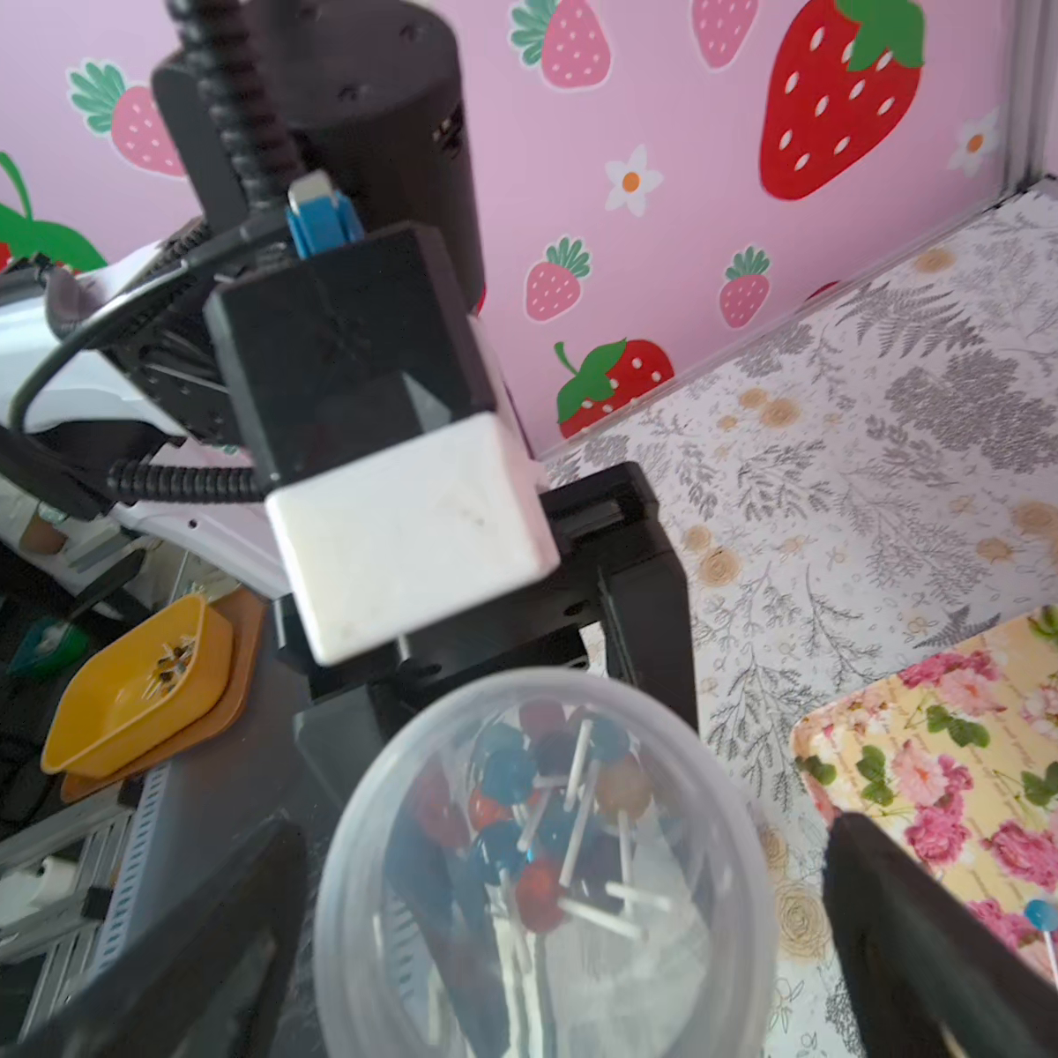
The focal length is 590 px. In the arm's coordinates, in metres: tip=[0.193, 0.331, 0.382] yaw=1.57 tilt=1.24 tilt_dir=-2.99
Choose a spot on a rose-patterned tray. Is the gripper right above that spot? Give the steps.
Rose-patterned tray: at (1030, 758)
Where the gripper would land: (810, 1040)
Error right in the image ≈ 0.166 m
Error up in the image ≈ 0.125 m
Image right, in the arm's axes = (cos(yaw), sin(yaw)) = (cos(1.57), sin(1.57)) = (0.001, 1.000)
Image up, in the arm's axes = (-sin(yaw), cos(yaw)) = (-1.000, 0.001)
Move = error right · image right + error up · image up = 0.166 · (0.001, 1.000) + 0.125 · (-1.000, 0.001) = (-0.125, 0.166) m
New position = tip + move = (0.193, 0.331) + (-0.125, 0.166) = (0.068, 0.497) m
Length of the move = √((-0.125)² + 0.166²) = 0.208 m
Lined up (within 0.02 m)? 0.208 ≥ 0.02, so no
